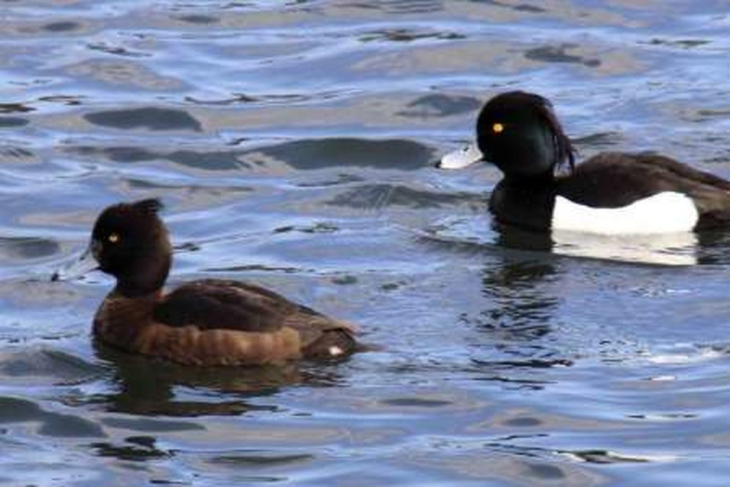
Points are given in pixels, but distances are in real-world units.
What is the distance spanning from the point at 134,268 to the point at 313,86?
249 inches

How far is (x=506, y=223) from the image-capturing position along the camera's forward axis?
15.9m

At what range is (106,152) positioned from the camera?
17.6 metres

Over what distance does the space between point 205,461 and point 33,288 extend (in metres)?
3.14

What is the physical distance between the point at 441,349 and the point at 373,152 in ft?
16.1

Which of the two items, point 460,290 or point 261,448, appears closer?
point 261,448

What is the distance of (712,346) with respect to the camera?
1282 centimetres

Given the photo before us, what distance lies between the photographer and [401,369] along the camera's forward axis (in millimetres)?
12477

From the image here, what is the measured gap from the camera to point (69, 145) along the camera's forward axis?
17.7 meters

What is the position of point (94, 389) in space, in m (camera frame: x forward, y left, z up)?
(12.45, 1.26, -0.68)

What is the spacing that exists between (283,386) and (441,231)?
131 inches

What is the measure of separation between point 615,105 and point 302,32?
307 centimetres

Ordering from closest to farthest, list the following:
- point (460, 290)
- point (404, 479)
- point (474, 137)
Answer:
point (404, 479) < point (460, 290) < point (474, 137)

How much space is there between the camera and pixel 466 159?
16.4 m

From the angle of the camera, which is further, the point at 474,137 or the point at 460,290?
the point at 474,137

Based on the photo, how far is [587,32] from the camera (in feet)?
66.8

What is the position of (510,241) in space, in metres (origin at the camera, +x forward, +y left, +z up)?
(15.50, -0.85, 0.01)

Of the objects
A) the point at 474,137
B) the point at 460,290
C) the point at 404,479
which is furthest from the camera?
the point at 474,137

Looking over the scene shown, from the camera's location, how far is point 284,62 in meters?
19.8

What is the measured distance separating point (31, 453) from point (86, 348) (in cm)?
156

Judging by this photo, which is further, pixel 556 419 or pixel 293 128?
pixel 293 128

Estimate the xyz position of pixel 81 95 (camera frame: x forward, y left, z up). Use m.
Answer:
(18.95, 2.01, 1.05)

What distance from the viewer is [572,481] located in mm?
11047
